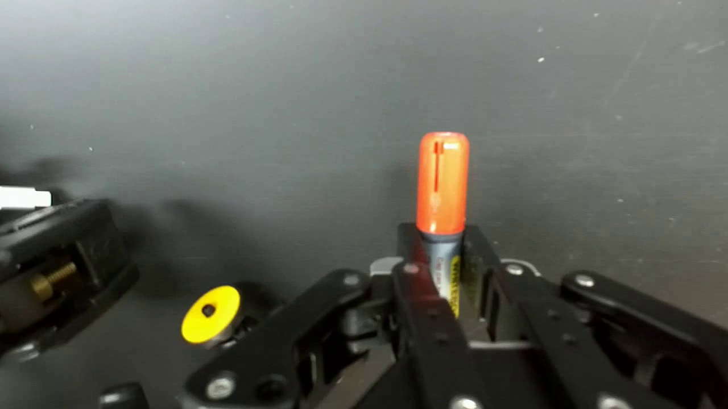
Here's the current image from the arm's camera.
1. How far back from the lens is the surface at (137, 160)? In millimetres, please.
I'd estimate 228 mm.
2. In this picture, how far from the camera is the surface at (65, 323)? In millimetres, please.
About 170 mm.
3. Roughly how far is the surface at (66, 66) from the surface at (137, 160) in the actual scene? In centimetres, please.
About 5.6 cm.
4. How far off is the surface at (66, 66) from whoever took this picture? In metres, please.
It's 0.212 m away.
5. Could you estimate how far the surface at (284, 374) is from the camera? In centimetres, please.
8.6 cm or so.
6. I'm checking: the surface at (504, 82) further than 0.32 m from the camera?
no
